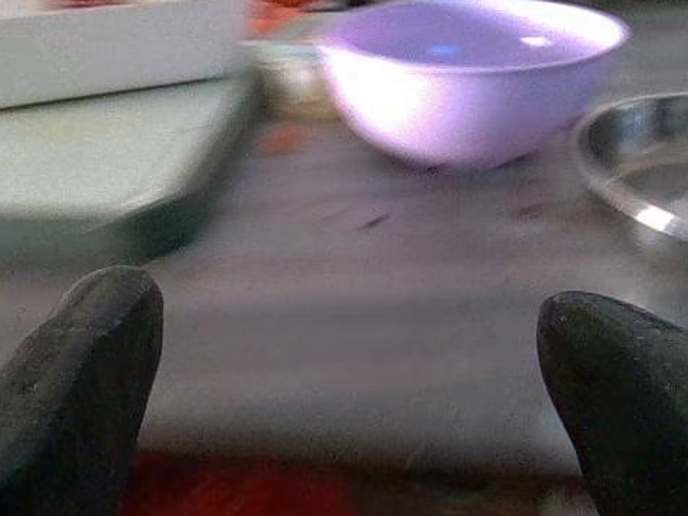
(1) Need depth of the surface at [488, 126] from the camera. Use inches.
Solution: 9.3
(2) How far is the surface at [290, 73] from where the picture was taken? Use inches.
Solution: 12.8
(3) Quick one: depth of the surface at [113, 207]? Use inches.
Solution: 8.6
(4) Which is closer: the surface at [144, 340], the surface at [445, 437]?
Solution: surface at [144, 340]
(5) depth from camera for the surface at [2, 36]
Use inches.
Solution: 11.6
